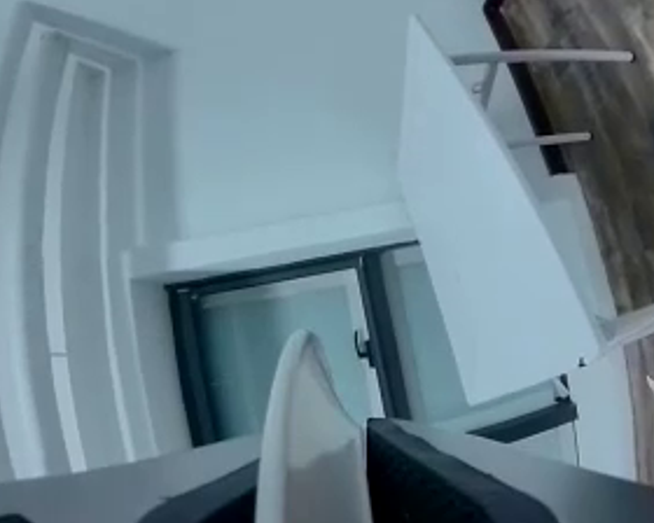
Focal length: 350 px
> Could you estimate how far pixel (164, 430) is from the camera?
Depth: 122.5 cm.
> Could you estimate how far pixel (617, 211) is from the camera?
Depth: 101.7 cm.
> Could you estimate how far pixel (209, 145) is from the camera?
Depth: 132.1 cm.
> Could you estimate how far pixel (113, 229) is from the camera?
Depth: 130.3 cm.
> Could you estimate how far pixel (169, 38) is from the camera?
Depth: 131.8 cm.
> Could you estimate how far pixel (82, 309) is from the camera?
Depth: 120.1 cm.
